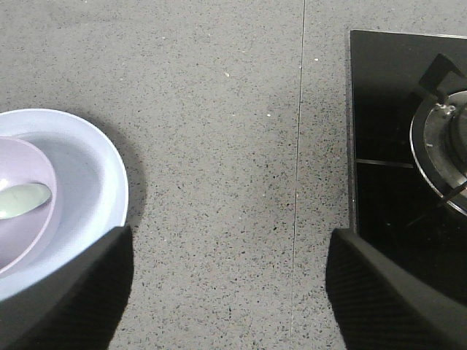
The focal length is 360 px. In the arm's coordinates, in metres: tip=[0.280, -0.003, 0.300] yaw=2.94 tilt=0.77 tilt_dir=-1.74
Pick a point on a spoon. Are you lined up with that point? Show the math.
Spoon: pixel (20, 198)
Where the gripper would land if lowered vertically: (235, 295)
Error right in the picture ≈ -0.200 m
Error up in the picture ≈ 0.082 m
Picture right, in the arm's axes = (cos(yaw), sin(yaw)) = (cos(2.94), sin(2.94)) = (-0.980, 0.200)
Picture up, in the arm's axes = (-sin(yaw), cos(yaw)) = (-0.200, -0.980)
Move = error right · picture right + error up · picture up = -0.200 · (-0.980, 0.200) + 0.082 · (-0.200, -0.980) = (0.180, -0.120) m
New position = tip + move = (0.280, -0.003) + (0.180, -0.120) = (0.460, -0.123) m
Distance to move = √(0.180² + (-0.120)²) = 0.216 m
Lined up (within 0.02 m)? 0.216 ≥ 0.02, so no
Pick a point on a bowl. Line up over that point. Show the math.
Bowl: pixel (26, 233)
Where the gripper would land if lowered vertically: (235, 295)
Error right in the picture ≈ -0.200 m
Error up in the picture ≈ 0.054 m
Picture right, in the arm's axes = (cos(yaw), sin(yaw)) = (cos(2.94), sin(2.94)) = (-0.980, 0.200)
Picture up, in the arm's axes = (-sin(yaw), cos(yaw)) = (-0.200, -0.980)
Move = error right · picture right + error up · picture up = -0.200 · (-0.980, 0.200) + 0.054 · (-0.200, -0.980) = (0.185, -0.093) m
New position = tip + move = (0.280, -0.003) + (0.185, -0.093) = (0.465, -0.096) m
Distance to move = √(0.185² + (-0.093)²) = 0.207 m
Already lined up (within 0.02 m)? 0.207 ≥ 0.02, so no
